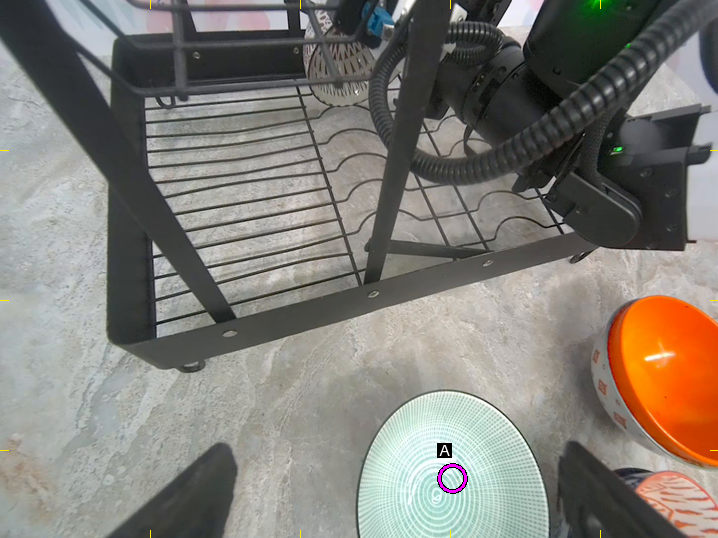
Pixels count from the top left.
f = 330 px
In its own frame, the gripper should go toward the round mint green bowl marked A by 1.6 inches right and 5.5 inches down.
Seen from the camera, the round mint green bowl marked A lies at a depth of 9.2 inches.
